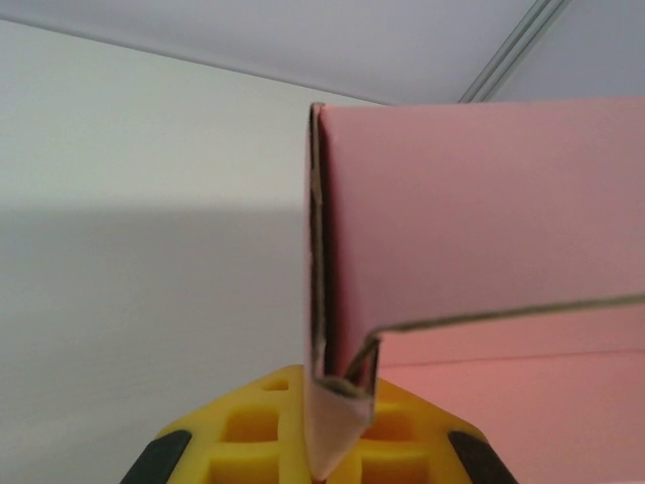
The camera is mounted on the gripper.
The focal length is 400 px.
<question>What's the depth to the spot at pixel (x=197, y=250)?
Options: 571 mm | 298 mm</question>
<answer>298 mm</answer>
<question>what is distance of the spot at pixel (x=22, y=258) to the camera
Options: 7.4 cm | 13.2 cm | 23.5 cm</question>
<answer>23.5 cm</answer>
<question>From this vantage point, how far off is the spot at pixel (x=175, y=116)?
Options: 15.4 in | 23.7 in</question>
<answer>15.4 in</answer>
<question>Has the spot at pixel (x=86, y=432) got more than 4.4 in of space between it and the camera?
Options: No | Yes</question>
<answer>Yes</answer>
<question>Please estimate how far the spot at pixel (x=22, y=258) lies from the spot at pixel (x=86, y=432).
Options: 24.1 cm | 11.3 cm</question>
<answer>11.3 cm</answer>
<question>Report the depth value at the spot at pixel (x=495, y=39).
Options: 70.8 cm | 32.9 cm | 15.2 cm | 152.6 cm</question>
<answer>70.8 cm</answer>
